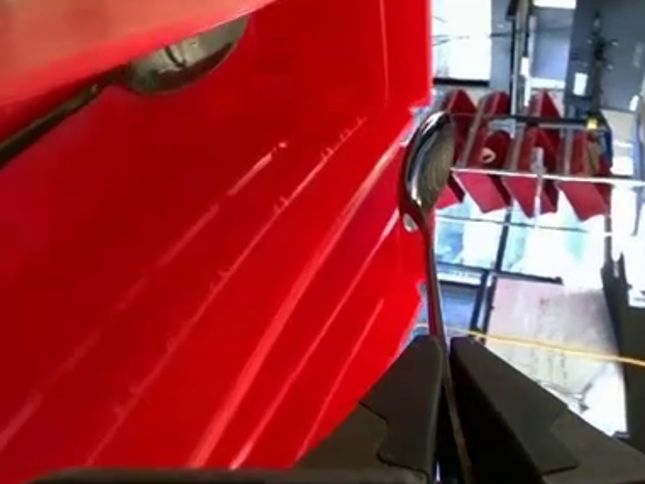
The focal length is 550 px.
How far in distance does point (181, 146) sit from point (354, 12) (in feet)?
0.38

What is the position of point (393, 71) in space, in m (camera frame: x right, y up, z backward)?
(0.040, 0.095, -0.306)

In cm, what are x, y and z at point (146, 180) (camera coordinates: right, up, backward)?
(-7.5, 2.7, -24.7)

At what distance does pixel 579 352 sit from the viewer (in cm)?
306.8

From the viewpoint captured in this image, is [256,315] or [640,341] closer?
[256,315]

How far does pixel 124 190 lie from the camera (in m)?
0.24

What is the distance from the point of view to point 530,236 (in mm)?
3806

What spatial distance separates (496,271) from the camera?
3.73 meters

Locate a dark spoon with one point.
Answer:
[422,171]

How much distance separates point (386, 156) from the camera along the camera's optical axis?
246 mm

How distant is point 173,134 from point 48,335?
4.82 inches

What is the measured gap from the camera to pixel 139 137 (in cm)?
24.6

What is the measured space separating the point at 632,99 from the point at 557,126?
325 mm

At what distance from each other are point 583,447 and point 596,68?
8.441 feet

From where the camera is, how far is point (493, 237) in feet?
12.56

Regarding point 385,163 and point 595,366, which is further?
point 595,366

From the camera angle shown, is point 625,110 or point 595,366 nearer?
point 625,110

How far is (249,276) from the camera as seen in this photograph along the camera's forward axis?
0.18 m
